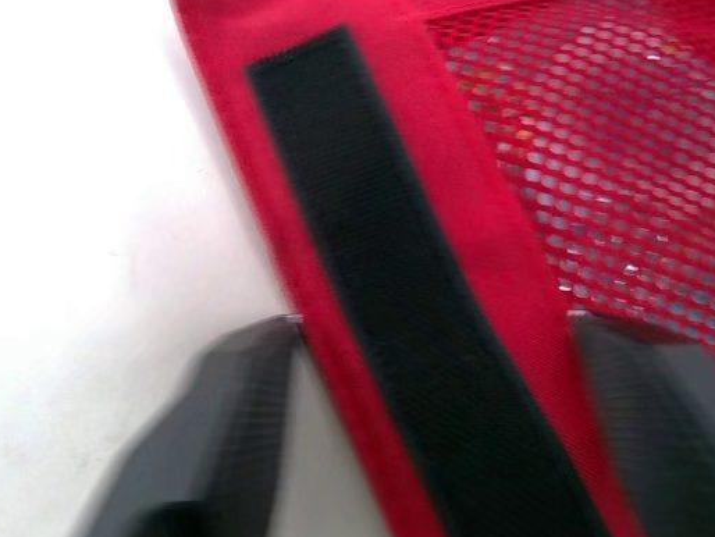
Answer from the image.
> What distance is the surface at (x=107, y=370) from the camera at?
4.0 inches
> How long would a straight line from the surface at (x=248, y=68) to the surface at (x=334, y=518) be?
3.6 inches
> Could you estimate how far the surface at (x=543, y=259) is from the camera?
4.2 inches
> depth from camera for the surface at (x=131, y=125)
4.6 inches
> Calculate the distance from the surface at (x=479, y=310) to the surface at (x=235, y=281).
1.9 inches
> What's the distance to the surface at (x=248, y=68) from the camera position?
4.6 inches
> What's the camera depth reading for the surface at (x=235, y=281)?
4.2 inches
